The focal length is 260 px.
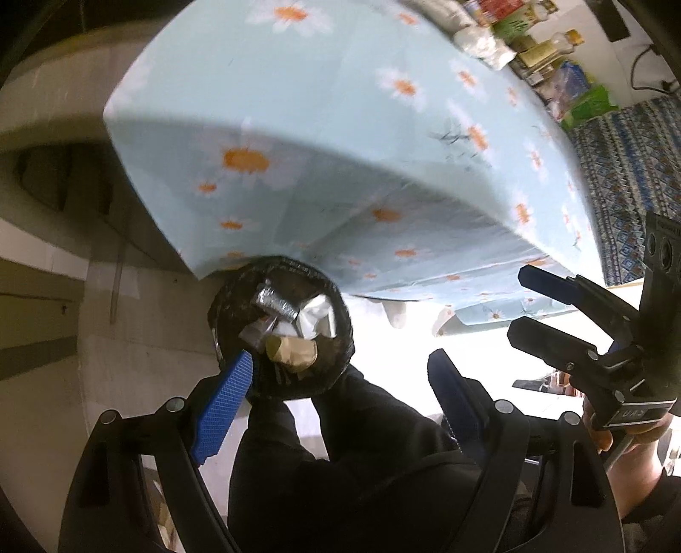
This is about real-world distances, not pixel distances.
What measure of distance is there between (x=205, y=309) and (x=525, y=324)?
91.6 cm

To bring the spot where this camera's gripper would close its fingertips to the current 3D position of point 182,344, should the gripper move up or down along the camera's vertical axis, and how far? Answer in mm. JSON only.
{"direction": "down", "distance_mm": 174}

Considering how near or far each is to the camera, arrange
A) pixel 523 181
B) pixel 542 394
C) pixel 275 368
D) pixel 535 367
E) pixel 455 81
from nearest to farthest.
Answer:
pixel 455 81
pixel 523 181
pixel 275 368
pixel 542 394
pixel 535 367

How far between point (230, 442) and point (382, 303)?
85.2 cm

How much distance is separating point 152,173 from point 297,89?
10.1 centimetres

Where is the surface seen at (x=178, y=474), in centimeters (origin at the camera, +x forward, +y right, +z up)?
(4.3, -4.1, -4.8)

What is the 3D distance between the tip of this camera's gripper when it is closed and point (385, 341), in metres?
1.060

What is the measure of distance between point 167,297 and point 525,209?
3.189 feet

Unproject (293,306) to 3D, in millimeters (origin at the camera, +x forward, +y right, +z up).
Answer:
(493, -93, -42)

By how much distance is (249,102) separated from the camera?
94mm

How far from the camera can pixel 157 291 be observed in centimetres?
75.2

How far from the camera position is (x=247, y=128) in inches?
3.78

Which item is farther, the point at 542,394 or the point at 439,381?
the point at 542,394

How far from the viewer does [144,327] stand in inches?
28.39

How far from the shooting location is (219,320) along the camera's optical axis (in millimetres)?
387

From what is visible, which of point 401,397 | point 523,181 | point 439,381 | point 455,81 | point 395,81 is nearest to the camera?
point 439,381

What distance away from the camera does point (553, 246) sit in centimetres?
21.8

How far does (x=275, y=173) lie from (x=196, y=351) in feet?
2.840

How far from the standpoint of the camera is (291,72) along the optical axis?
0.104 metres

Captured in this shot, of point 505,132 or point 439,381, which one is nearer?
point 439,381

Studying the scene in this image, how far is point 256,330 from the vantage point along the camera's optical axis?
47.0 cm

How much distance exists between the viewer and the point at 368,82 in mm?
125

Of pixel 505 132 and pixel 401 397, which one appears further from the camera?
pixel 401 397

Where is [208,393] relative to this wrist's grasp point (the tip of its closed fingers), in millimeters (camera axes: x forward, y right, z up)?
(-52, -47, -4)

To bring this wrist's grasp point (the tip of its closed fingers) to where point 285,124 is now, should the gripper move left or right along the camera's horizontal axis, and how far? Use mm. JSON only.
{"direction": "left", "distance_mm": 25}

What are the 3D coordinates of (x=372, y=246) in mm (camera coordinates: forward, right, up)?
(266, 31, 39)

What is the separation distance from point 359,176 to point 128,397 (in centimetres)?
106.3
